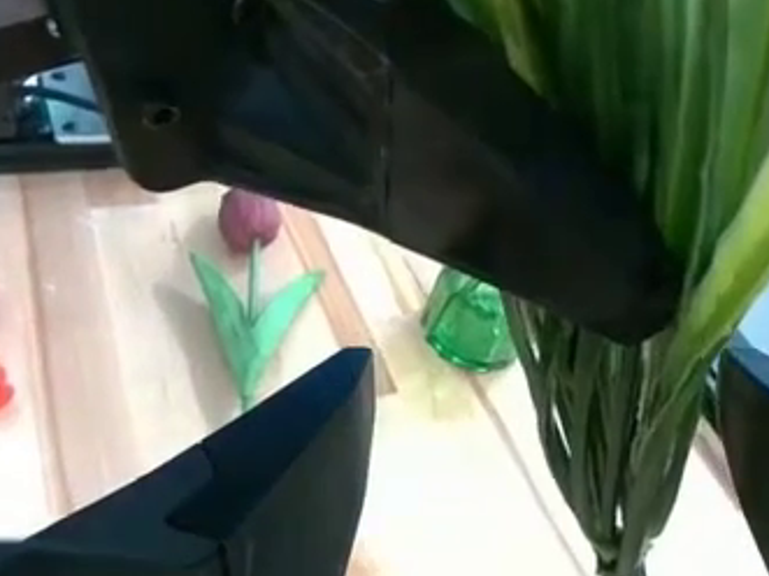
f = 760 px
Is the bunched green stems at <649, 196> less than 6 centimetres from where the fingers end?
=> yep
